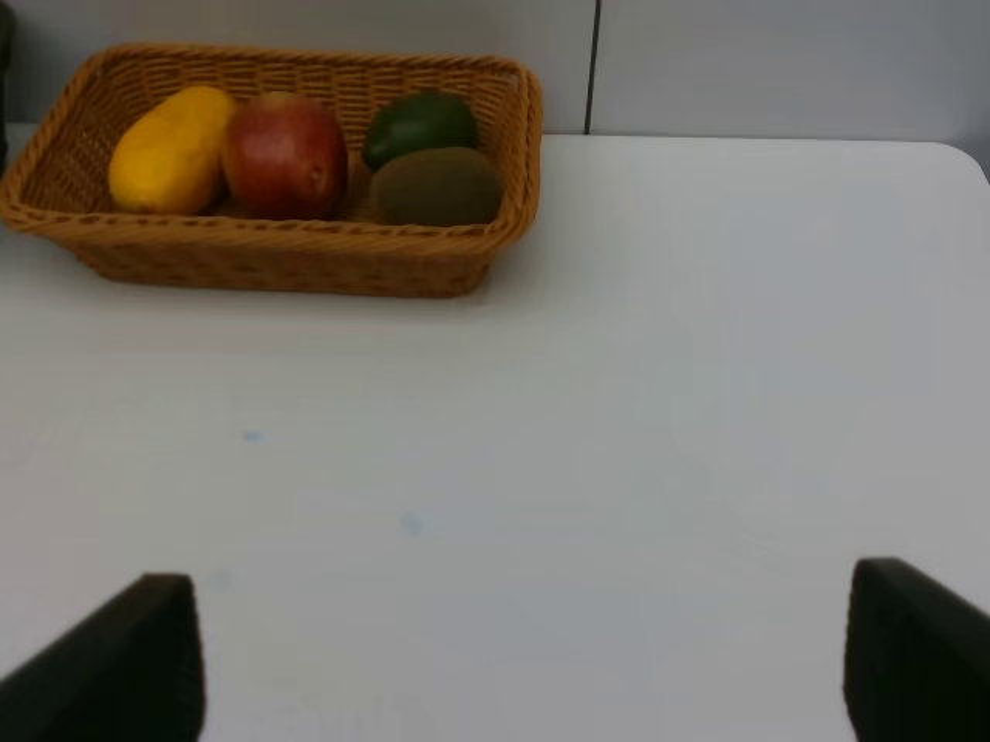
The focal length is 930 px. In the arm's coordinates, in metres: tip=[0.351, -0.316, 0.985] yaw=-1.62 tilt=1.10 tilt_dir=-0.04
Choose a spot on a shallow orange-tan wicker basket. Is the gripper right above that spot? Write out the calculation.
Shallow orange-tan wicker basket: pixel (280, 255)
Going straight down, the gripper lands: below the image
Offset right in the image ~ -0.122 m
Offset up in the image ~ 0.331 m
Image right, in the arm's axes = (cos(yaw), sin(yaw)) = (cos(-1.62), sin(-1.62)) = (-0.049, -0.999)
Image up, in the arm's axes = (-sin(yaw), cos(yaw)) = (0.999, -0.049)
Move = offset right * image right + offset up * image up = -0.122 * (-0.049, -0.999) + 0.331 * (0.999, -0.049) = (0.337, 0.106) m
Target = tip + move = (0.351, -0.316) + (0.337, 0.106) = (0.688, -0.210) m
Distance to move = sqrt(0.337**2 + 0.106**2) = 0.353 m
Lined up (within 0.02 m)? 0.353 >= 0.02, so no
